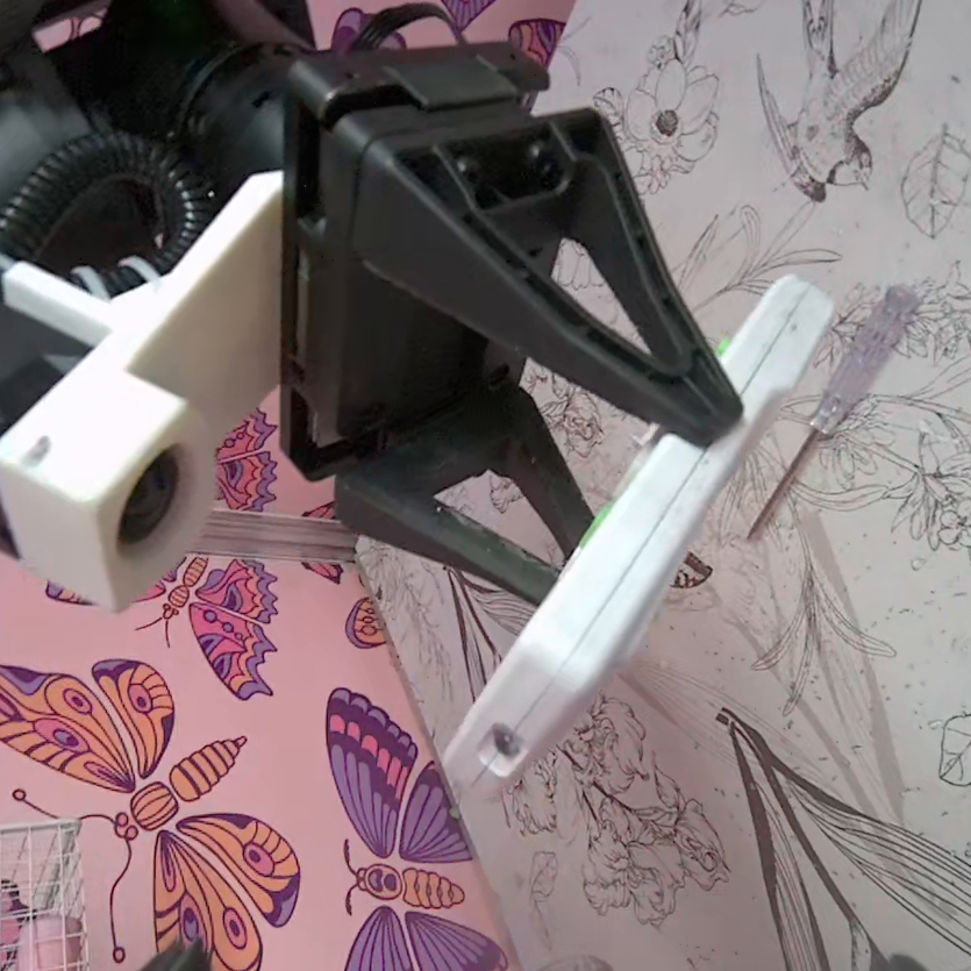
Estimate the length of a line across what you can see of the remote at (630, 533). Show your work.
True size ≈ 1.6 cm
Edges: (601, 514), (680, 567)
Apparent size = √((680 - 601)² + (567 - 514)²) = 95 px
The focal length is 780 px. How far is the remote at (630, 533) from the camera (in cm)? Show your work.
Depth = focal length · true size / apparent size = 780 · 1.6 / 95 = 13.1 cm
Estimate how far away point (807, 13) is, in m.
0.445
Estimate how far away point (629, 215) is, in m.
0.172
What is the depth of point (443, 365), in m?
0.204
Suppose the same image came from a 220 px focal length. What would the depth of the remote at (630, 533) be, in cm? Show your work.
Depth = focal length · true size / apparent size = 220 · 1.6 / 95 = 3.7 cm
